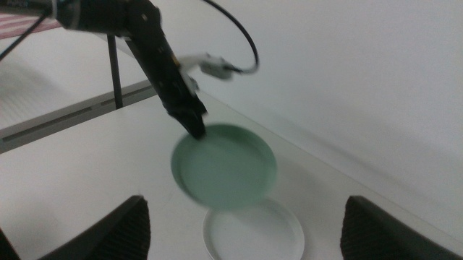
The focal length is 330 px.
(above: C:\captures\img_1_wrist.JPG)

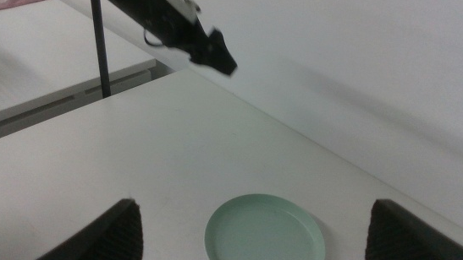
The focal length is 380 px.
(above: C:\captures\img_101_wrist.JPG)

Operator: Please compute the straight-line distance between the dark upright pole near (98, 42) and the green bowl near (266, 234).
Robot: 0.538 m.
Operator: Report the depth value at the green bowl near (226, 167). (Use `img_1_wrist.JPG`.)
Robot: 0.568 m.
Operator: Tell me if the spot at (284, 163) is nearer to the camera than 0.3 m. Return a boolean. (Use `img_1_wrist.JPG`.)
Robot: False
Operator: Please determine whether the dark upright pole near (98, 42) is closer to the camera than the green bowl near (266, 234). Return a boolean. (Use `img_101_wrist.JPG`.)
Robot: False
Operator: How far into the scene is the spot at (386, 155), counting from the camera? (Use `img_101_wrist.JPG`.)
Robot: 0.712 m.
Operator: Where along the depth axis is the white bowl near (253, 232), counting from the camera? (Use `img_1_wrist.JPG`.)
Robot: 0.593 m.
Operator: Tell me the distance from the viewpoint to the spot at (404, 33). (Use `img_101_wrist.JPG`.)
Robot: 0.588 m.
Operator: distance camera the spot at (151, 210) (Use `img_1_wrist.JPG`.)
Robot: 0.622 m.
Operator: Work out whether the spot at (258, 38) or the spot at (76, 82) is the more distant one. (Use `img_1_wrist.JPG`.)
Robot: The spot at (76, 82).
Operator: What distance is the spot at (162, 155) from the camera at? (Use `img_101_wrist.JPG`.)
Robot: 0.748 m.
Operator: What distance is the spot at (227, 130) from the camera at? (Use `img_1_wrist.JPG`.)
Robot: 0.601 m.
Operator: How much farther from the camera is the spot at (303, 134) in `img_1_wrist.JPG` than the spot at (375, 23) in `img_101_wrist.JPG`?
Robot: 0.178 m.
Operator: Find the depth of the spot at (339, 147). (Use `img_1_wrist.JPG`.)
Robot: 0.733 m.
